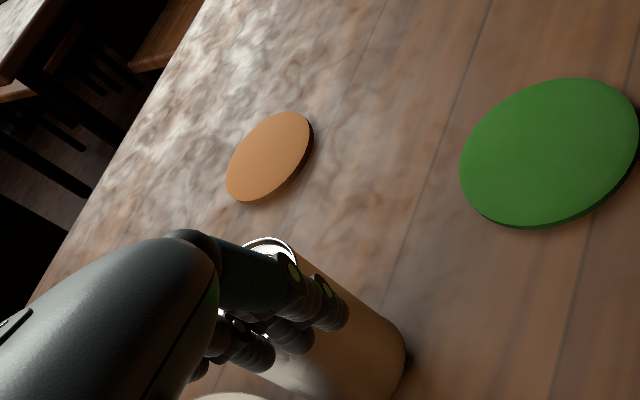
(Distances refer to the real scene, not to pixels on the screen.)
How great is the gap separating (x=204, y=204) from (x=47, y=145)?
300.1cm

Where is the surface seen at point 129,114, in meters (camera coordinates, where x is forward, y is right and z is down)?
(2.796, -0.885, -0.397)

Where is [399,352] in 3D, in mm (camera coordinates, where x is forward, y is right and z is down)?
(360, 48, 91)

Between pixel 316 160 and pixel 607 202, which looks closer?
pixel 607 202

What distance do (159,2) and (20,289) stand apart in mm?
1074

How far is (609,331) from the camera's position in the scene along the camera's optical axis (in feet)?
0.99

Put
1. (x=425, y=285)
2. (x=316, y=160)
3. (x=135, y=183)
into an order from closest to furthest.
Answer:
(x=425, y=285), (x=316, y=160), (x=135, y=183)

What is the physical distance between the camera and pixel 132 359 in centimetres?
9.7

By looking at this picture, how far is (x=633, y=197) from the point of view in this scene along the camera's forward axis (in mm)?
332

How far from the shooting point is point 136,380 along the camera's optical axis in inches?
3.74

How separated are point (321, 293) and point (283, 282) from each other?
2.7cm

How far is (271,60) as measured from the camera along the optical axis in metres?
0.66

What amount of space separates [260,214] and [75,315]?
16.80 inches

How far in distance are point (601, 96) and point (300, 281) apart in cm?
27.1

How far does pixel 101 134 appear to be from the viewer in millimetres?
1731

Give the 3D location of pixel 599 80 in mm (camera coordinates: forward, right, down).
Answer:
(387, 180, -77)

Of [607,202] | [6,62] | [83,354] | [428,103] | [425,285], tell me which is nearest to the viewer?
[83,354]

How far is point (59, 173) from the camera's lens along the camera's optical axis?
2476mm

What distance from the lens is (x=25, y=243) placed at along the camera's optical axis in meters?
1.14

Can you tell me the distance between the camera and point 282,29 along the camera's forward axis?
0.68 meters

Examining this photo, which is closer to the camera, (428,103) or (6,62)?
(428,103)

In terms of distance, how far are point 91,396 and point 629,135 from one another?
1.115 feet

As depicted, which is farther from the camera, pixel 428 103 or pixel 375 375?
pixel 428 103
